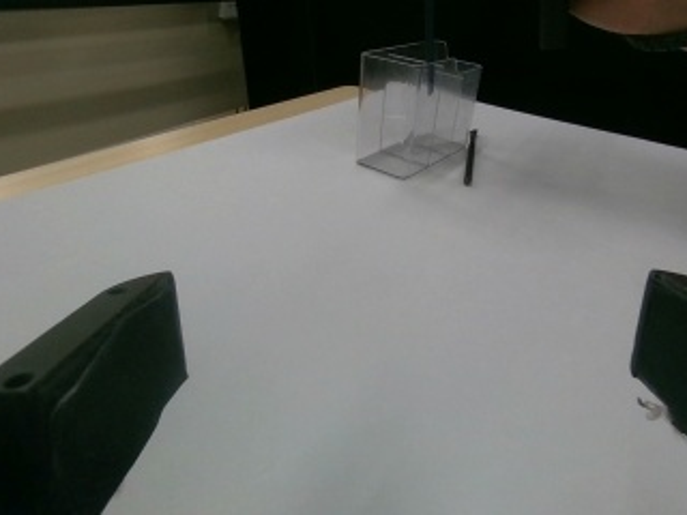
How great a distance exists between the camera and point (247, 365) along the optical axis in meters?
0.234

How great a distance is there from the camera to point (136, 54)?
153.3 cm

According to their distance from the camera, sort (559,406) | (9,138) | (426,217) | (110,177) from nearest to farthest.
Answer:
1. (559,406)
2. (426,217)
3. (110,177)
4. (9,138)

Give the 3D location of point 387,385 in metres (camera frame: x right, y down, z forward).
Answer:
(0.022, 0.062, 0.227)

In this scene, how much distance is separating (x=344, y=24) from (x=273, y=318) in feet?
3.909

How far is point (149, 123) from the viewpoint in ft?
5.468

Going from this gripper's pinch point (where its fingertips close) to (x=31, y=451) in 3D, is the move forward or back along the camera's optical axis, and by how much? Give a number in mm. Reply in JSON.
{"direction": "back", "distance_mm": 54}

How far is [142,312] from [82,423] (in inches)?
0.80

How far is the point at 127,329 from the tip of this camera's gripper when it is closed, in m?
0.061

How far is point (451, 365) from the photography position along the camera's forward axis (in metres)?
0.238

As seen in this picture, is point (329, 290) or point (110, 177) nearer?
point (329, 290)

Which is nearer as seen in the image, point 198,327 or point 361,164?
point 198,327

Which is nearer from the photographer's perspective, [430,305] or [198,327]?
[198,327]

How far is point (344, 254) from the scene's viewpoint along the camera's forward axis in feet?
1.056

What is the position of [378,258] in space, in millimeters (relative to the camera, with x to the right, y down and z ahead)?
(25, 1, 319)

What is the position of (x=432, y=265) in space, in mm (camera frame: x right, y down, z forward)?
(61, 5, 314)

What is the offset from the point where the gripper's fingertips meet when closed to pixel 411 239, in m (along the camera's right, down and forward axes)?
(0.036, -0.021, 0.229)

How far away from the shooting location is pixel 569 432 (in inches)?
8.17

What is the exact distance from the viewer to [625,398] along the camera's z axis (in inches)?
8.86

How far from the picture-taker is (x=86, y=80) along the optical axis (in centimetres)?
144.3

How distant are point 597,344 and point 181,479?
22.2cm

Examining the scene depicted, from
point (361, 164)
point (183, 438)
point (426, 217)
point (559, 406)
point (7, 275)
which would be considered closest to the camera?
point (183, 438)

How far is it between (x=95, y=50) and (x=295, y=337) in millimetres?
1532

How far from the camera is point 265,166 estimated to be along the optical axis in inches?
17.35

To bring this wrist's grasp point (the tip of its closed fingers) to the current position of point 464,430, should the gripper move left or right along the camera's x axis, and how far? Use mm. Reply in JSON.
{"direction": "right", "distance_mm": 41}

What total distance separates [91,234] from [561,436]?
0.314 m

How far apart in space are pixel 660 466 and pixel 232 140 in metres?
0.445
